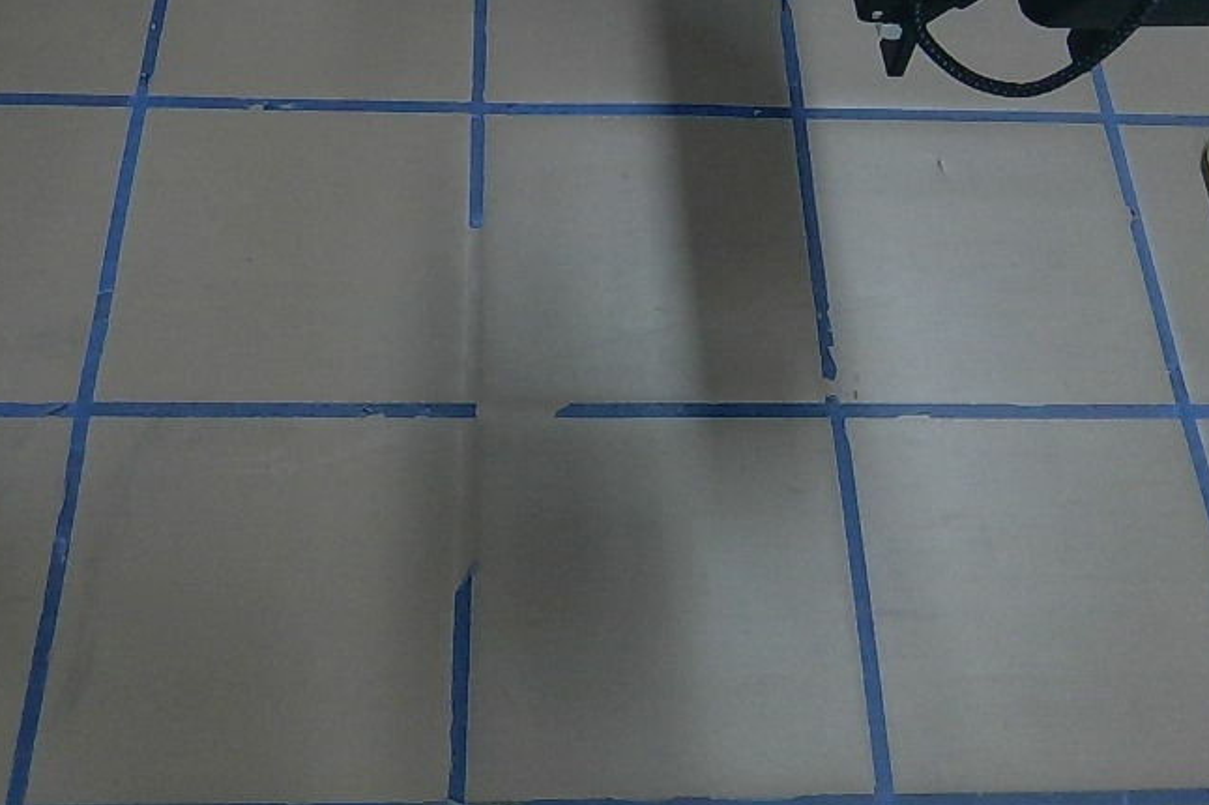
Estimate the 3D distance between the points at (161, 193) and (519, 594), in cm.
37.8
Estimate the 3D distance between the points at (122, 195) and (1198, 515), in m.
0.752
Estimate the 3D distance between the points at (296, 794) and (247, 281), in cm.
33.0
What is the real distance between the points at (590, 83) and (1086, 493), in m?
0.447
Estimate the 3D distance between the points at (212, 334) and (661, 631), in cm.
35.1
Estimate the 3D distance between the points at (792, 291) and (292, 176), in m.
0.364
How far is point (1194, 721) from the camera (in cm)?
77.5
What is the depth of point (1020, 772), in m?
0.753
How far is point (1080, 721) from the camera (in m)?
0.771
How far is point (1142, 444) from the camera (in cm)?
86.3
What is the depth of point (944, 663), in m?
0.789
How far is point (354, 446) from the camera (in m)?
0.834
